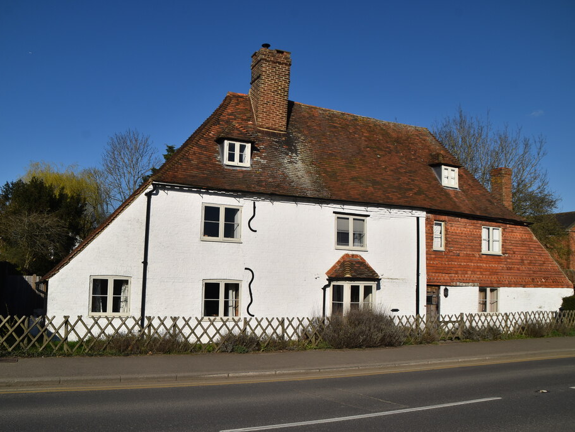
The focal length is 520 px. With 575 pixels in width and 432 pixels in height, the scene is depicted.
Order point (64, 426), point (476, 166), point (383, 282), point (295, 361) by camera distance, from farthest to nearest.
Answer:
point (476, 166) → point (383, 282) → point (295, 361) → point (64, 426)

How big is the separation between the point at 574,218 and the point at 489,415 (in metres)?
48.7

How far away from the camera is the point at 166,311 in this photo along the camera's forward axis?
17318 millimetres

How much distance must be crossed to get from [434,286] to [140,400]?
15421 mm

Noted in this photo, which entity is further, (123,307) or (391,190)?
(391,190)

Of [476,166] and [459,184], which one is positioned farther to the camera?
[476,166]

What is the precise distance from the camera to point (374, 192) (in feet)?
70.5

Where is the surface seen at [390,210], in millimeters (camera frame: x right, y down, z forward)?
(4220, -247, 21432)

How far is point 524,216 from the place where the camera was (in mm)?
35668

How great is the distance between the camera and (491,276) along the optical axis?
77.7 feet

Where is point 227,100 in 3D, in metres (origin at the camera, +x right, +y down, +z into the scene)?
(-2.56, -4.89, 22.25)

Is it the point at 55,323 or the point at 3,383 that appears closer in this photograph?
the point at 3,383

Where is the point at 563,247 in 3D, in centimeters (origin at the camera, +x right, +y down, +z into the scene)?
(2092, 240, 3960)

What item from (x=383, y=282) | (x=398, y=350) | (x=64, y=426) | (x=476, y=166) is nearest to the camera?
(x=64, y=426)

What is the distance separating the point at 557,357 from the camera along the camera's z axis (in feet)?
56.6

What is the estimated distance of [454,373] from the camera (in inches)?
537

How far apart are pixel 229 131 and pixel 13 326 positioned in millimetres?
9925

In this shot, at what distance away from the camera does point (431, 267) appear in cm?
2202

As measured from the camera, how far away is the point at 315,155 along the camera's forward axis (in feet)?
72.3

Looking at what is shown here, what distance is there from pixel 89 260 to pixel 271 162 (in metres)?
7.66

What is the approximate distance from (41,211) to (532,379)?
26.3 metres

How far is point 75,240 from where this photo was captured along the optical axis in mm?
31516

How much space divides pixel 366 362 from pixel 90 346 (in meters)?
7.79
